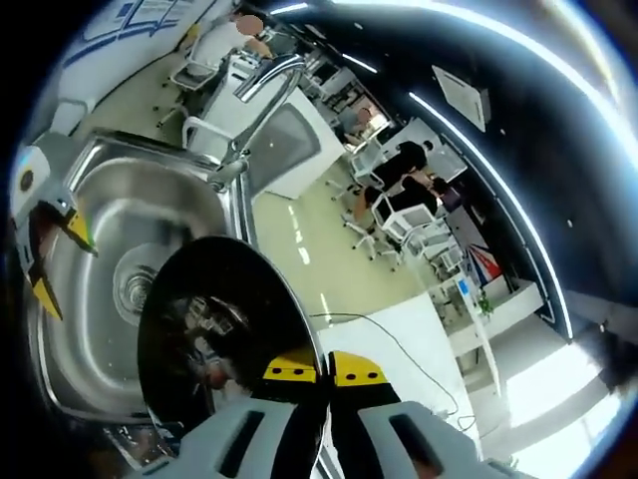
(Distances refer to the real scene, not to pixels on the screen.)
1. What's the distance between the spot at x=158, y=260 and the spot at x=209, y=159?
26 centimetres
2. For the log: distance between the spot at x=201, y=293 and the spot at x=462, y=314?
422 centimetres
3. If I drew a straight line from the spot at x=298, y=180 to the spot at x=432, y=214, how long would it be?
147 centimetres
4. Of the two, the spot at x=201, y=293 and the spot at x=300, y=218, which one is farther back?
The spot at x=300, y=218
